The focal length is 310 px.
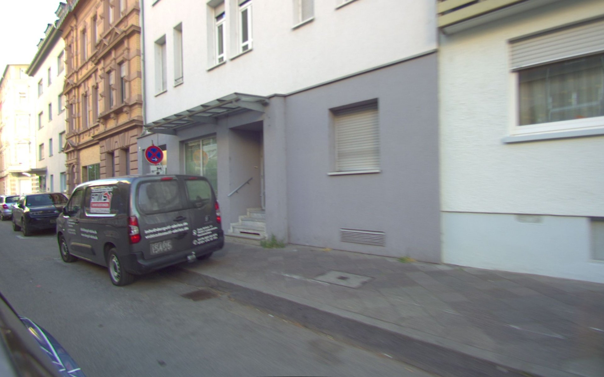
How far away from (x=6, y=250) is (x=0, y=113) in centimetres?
5576

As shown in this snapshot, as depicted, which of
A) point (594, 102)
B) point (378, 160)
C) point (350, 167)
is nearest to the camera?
point (594, 102)

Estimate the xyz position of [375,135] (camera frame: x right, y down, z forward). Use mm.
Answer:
(1551, -1012, 6241)

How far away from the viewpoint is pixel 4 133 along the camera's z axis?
148ft

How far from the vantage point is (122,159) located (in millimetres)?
14276

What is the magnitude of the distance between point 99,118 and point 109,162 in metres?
3.63

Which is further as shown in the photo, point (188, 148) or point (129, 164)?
point (129, 164)

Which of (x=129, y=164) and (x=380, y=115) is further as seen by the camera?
(x=129, y=164)

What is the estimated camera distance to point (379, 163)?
20.3 ft

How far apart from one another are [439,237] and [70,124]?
2354 cm

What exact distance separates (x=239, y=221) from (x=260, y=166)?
1.63 metres

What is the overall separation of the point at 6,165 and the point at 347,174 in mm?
52619

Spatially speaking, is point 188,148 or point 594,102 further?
point 188,148

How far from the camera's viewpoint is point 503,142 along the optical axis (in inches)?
184

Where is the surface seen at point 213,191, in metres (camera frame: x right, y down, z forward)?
(-1.59, 0.07, 5.93)

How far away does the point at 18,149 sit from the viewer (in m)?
38.5

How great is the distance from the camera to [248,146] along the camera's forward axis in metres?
8.79

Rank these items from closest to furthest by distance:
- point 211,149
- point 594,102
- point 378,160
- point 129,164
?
point 594,102 → point 378,160 → point 211,149 → point 129,164

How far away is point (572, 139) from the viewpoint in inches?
164

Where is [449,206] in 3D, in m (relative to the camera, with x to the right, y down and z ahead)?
(2.51, 0.31, 5.18)

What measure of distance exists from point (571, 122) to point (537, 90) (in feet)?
2.37

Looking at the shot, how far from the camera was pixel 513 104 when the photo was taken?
4.67m

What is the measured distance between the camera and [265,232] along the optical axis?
7.78 metres
